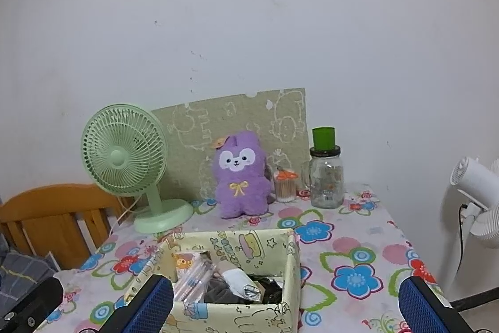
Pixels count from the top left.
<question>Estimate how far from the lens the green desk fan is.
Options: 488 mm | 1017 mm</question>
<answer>488 mm</answer>
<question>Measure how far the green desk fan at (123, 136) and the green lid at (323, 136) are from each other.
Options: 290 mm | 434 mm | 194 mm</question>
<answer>434 mm</answer>
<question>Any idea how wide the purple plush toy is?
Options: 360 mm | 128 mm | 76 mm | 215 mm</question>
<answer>128 mm</answer>
